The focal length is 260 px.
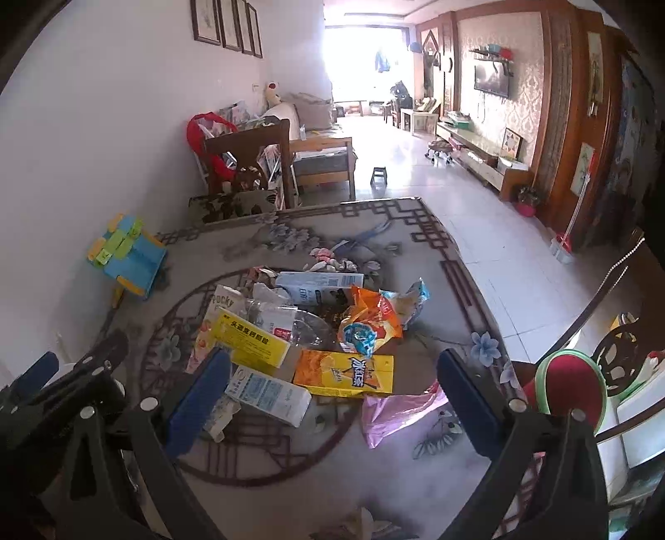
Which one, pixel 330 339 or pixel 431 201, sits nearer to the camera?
pixel 330 339

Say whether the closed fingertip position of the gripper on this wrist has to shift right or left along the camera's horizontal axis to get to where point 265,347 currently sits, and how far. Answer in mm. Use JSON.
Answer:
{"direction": "left", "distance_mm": 95}

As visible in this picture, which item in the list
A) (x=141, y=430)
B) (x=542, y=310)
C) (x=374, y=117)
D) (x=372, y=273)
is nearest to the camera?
(x=141, y=430)

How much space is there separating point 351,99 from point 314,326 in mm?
5718

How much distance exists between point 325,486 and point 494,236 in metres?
2.106

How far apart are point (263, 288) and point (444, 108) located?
456.6 centimetres

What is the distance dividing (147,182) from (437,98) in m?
4.710

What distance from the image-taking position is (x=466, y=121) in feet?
9.261

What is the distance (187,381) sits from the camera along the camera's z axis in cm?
7.6

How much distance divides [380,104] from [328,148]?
12.792ft

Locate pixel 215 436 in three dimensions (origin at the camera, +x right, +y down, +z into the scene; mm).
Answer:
(-167, 222, 285)

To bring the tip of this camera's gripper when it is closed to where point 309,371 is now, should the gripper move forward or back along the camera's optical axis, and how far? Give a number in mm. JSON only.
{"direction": "forward", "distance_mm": 200}

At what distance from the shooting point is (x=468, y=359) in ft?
1.133

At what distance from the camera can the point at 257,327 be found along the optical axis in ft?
1.104

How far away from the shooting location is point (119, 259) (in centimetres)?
45.6

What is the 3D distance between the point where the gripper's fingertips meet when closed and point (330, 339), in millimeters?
243

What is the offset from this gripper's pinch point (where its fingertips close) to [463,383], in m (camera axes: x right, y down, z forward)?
(0.048, 0.003, -0.046)

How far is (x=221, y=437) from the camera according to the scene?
0.947 feet

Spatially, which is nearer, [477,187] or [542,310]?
[542,310]

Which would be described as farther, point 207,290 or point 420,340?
point 207,290

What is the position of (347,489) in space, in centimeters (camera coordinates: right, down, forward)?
(1.7, 25.9, 23.7)

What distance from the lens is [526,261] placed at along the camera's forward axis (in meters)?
1.539

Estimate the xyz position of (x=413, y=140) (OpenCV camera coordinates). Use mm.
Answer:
(1323, -2311, 3620)

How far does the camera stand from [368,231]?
595 mm

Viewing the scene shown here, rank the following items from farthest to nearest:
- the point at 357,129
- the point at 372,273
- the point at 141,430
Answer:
the point at 357,129, the point at 372,273, the point at 141,430

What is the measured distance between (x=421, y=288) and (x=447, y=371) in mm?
322

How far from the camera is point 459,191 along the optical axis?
7.617 ft
